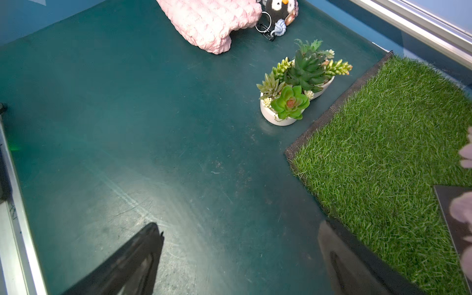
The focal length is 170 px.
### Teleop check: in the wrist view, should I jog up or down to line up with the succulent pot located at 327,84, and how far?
up 40 millimeters

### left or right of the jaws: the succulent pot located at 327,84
right

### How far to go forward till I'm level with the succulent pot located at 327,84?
247 millimeters

